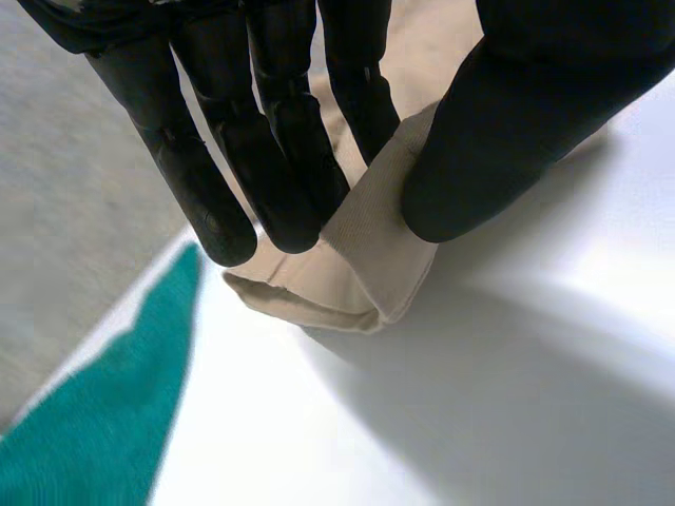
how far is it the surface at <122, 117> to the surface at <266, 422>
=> 550 millimetres
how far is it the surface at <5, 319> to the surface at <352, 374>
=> 614 millimetres
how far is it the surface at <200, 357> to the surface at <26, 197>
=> 439 millimetres
